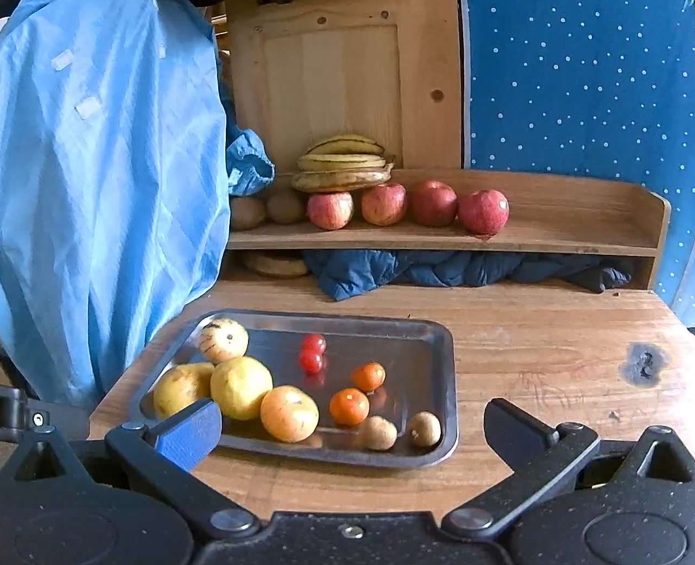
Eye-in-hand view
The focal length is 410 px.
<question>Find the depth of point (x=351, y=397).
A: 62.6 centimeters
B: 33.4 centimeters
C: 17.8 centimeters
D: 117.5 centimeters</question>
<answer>B</answer>
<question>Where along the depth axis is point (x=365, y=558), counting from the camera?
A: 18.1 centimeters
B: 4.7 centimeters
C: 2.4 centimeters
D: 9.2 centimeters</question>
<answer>B</answer>
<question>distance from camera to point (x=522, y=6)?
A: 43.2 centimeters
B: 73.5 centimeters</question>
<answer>A</answer>
